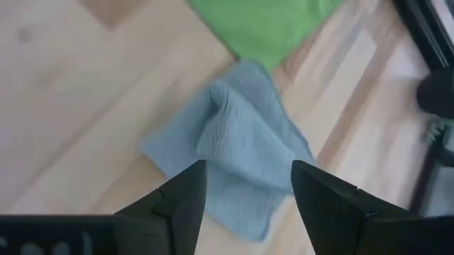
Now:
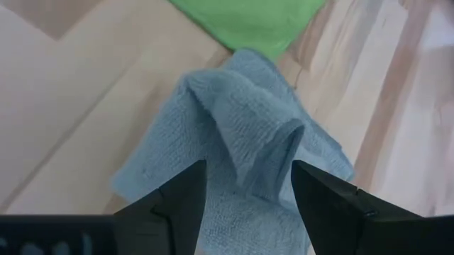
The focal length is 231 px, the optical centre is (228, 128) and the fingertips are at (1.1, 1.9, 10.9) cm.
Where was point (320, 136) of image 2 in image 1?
[294, 133]
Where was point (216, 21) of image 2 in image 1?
[229, 33]
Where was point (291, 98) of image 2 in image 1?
[277, 101]
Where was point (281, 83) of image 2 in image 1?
[271, 89]
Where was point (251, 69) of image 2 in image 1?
[251, 78]
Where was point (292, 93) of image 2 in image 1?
[278, 98]
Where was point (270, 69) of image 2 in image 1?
[266, 77]
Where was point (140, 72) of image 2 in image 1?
[166, 67]
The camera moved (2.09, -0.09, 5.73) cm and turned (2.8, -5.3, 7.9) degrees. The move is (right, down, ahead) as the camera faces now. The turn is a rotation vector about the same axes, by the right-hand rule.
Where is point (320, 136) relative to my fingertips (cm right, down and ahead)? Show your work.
In image 1: (294, 133)
Lens distortion: small
Without the rotation = (294, 133) rotated by (-2.8, 5.3, -7.9) degrees = (319, 134)
Shift in y = 134 - 136 = -2 px, too small to triangulate
Depth ~ 21.0 cm
Right of the camera ~ 8.5 cm
Down from the camera ~ 0.8 cm
From the fingertips = (right, down, depth) - fingertips = (8.5, 0.8, 21.0) - (1.1, 1.9, 10.9) = (7.4, -1.1, 10.1) cm
Between the fingers? no
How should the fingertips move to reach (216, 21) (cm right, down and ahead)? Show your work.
In image 1: (229, 33)
Lens distortion: small
Without the rotation = (229, 33) rotated by (-2.8, 5.3, -7.9) degrees = (238, 45)
Shift in y = 45 - 21 = 24 px
Pixels from centre = 45 - 128 = -83 px
Depth = (focal length * move down - pixels from centre * move ahead) / shift = (231 * (-0.09) - (-83) * 5.73) / 24 = (-20.79 - (-475.59)) / 24 = 454.8 / 24 = 18.9 cm
Right of the camera = (x - centre x) * depth / focal length = (216 - 228) * 18.9 / 231 = -1.0 cm
Down from the camera = (y - centre y) * depth / focal length = (21 - 128) * 18.9 / 231 = -8.8 cm
From the fingertips = (right, down, depth) - fingertips = (-1.0, -8.8, 18.9) - (1.1, 1.9, 10.9) = (-2.1, -10.7, 8.0) cm
Between the fingers? no
